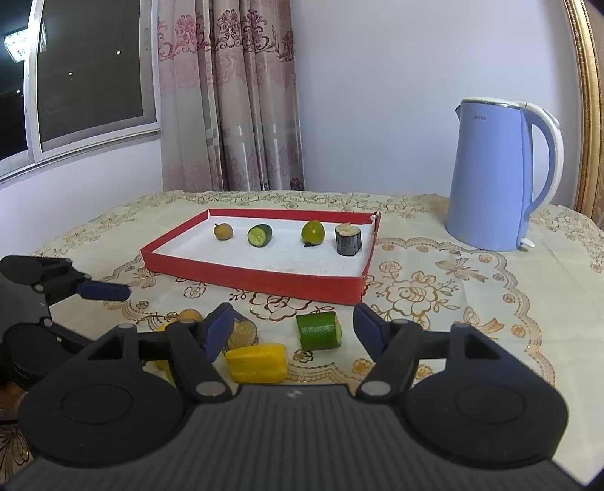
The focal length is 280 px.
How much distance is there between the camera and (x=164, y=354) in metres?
0.080

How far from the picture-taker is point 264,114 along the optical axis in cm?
114.6

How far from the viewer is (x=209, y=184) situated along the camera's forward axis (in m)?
1.022

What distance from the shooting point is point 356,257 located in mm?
373

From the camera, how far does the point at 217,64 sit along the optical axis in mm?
902

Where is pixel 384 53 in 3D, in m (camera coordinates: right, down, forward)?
(0.384, -0.783, 0.958)

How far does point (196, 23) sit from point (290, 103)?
617mm

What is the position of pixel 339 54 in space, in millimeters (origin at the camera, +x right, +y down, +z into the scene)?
(212, -847, 1084)

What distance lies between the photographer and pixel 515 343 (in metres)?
0.193

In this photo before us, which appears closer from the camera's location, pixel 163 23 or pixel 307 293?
pixel 307 293

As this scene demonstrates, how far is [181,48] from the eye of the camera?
31.68 inches

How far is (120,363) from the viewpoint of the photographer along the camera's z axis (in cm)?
5.9

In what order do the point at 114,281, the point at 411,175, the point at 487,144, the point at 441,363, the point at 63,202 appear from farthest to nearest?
1. the point at 411,175
2. the point at 63,202
3. the point at 114,281
4. the point at 487,144
5. the point at 441,363

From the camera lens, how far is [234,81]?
36.67 inches

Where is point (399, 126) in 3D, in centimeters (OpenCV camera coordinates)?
(44.6, -47.2, 105.4)

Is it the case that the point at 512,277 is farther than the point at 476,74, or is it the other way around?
the point at 476,74

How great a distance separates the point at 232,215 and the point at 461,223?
1.311 feet

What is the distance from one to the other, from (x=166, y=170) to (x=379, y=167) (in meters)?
0.917

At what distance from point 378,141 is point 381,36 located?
0.488 m

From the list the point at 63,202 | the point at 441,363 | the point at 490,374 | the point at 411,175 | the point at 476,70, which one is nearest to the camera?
the point at 490,374

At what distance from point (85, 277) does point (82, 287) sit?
0.59 inches

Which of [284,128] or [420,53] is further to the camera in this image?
[284,128]

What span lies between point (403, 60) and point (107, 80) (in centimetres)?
122.3
